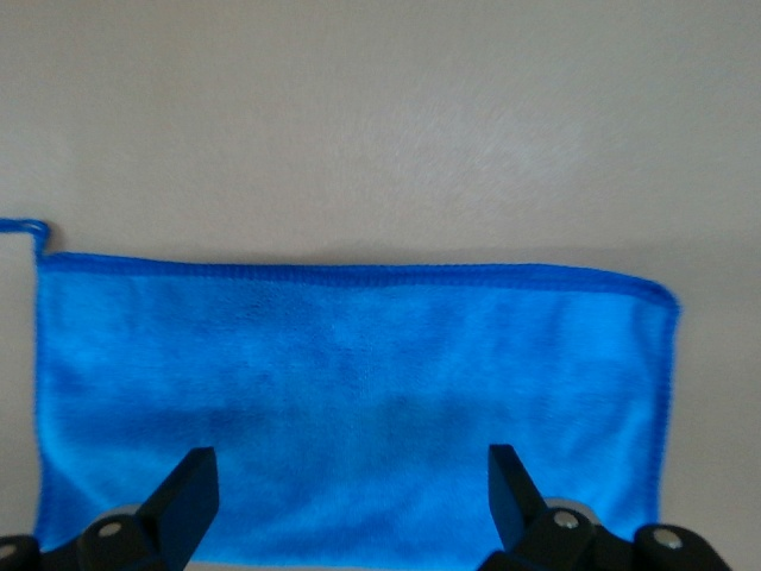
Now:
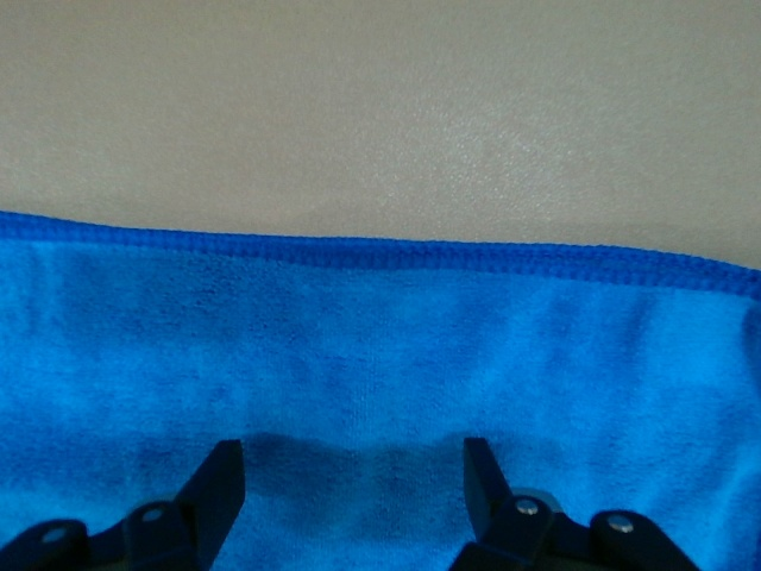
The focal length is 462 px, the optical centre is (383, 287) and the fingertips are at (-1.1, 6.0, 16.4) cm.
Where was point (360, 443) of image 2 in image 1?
[365, 409]
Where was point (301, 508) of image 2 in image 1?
[324, 457]
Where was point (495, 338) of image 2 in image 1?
[456, 331]
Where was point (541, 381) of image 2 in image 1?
[491, 360]
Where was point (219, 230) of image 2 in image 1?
[259, 262]
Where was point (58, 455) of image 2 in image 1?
[154, 424]
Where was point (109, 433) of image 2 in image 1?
[187, 408]
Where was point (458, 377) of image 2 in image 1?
[432, 360]
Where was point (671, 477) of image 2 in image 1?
[586, 425]
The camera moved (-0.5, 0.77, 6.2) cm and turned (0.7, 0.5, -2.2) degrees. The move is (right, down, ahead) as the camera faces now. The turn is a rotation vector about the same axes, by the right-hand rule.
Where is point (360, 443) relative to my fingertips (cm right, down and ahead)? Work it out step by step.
Same point in image 1: (365, 409)
Lens distortion: small
Corrected for the turn = (365, 409) rotated by (-0.7, -0.5, 2.2) degrees = (356, 414)
Disparity in y = 414 - 443 = -29 px
Pixels from centre = 414 - 287 = 127 px
Depth = (focal length * move down - pixels from centre * move ahead) / disparity = (462 * 0.77 - 127 * 6.2) / (-29) = (355.74 - 787.4) / (-29) = -431.66 / (-29) = 14.9 cm
Right of the camera = (x - centre x) * depth / focal length = (360 - 383) * 14.9 / 462 = -0.7 cm
Down from the camera = (y - centre y) * depth / focal length = (443 - 287) * 14.9 / 462 = 5.0 cm
Offset = (right, down, depth) - fingertips = (-0.7, 5.0, 14.9) - (-1.1, 6.0, 16.4) = (0.4, -1.0, -1.5) cm
If I closed now, would that point be between the fingertips? maybe
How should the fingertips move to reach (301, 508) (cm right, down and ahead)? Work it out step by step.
Same point in image 1: (324, 457)
Lens distortion: small
Corrected for the turn = (324, 457) rotated by (-0.7, -0.5, 2.2) degrees = (313, 461)
Disparity in y = 461 - 508 = -47 px
Pixels from centre = 461 - 287 = 174 px
Depth = (focal length * move down - pixels from centre * move ahead) / disparity = (462 * 0.77 - 174 * 6.2) / (-47) = (355.74 - 1078.8) / (-47) = -723.06 / (-47) = 15.4 cm
Right of the camera = (x - centre x) * depth / focal length = (301 - 383) * 15.4 / 462 = -2.7 cm
Down from the camera = (y - centre y) * depth / focal length = (508 - 287) * 15.4 / 462 = 7.4 cm
Offset = (right, down, depth) - fingertips = (-2.7, 7.4, 15.4) - (-1.1, 6.0, 16.4) = (-1.6, 1.4, -1.0) cm
If I closed now, would that point be between the fingertips? maybe
